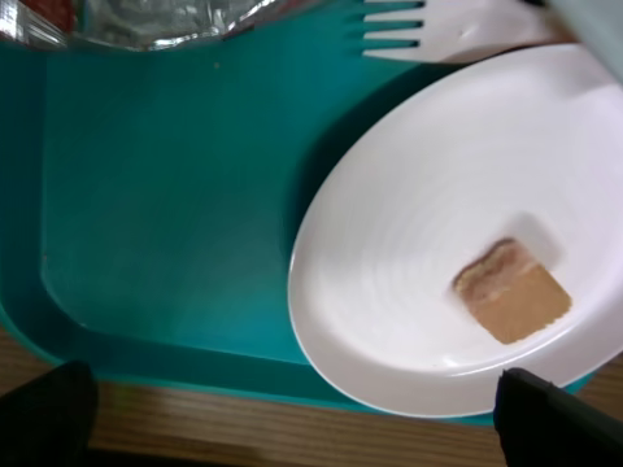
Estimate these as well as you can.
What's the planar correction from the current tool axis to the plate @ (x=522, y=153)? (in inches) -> right 3.7 / up 1.0
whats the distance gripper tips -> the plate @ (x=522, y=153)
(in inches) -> 5.5
